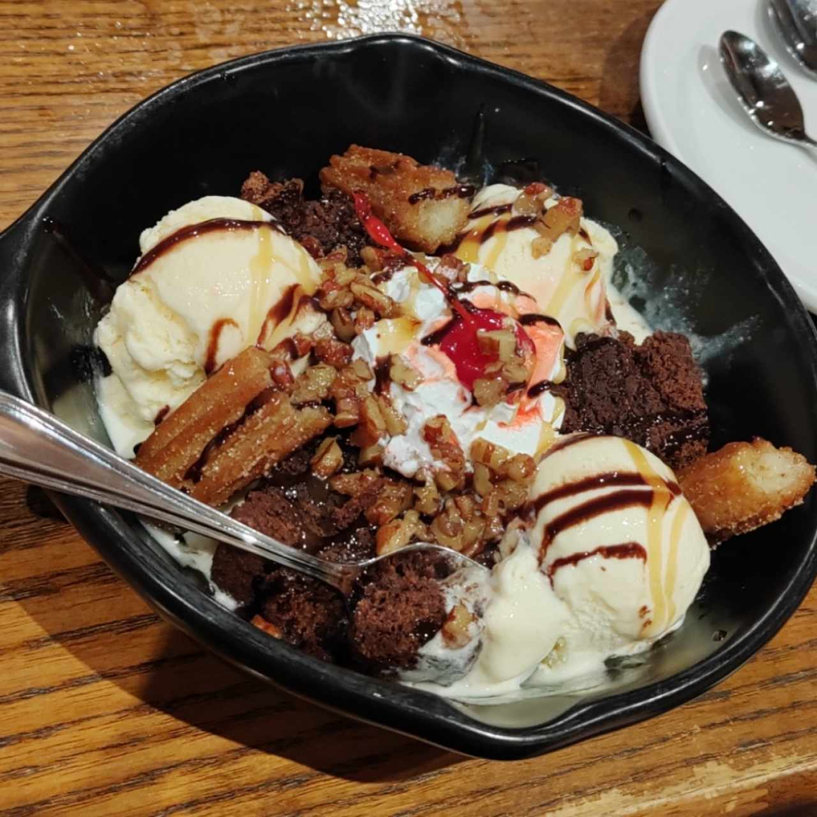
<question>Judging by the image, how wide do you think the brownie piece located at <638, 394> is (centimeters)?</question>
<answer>about 5.2 cm</answer>
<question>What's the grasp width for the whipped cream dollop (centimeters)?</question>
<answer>about 6.1 cm</answer>
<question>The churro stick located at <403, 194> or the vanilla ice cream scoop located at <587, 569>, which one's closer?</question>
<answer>the vanilla ice cream scoop</answer>
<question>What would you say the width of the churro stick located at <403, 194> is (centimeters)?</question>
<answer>about 2.3 cm</answer>
